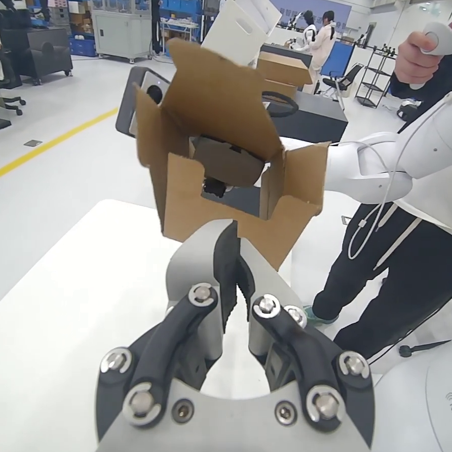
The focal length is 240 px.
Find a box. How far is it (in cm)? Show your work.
Pixel: (248, 17)
Endpoints: (220, 10), (267, 39)
Apparent size = sqrt((267 - 220)^2 + (39 - 10)^2) = 55 px
Actual size ≈ 20.8 cm
Depth = focal length * actual size / apparent size = 240 * 20.8 / 55 = 90.8 cm
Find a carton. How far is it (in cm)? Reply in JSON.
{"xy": [284, 73], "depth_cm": 96.8}
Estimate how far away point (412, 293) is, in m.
0.659
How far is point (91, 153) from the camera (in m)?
2.180
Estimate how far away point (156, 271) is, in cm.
58.3
